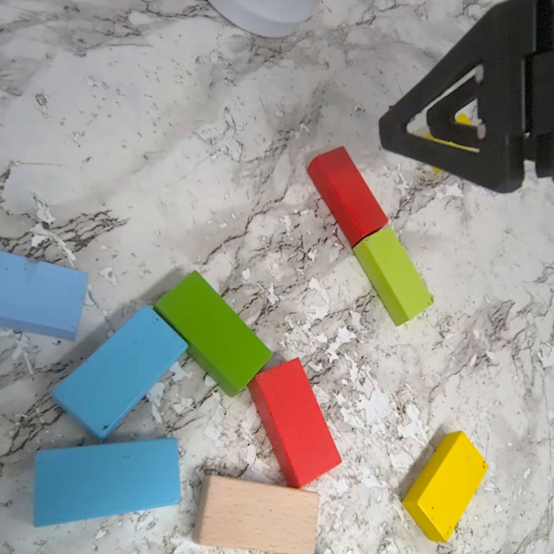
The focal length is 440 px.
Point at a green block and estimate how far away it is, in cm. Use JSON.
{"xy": [225, 348], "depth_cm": 23.0}
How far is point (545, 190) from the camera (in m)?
0.450
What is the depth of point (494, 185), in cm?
19.0
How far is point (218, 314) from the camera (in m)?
0.233
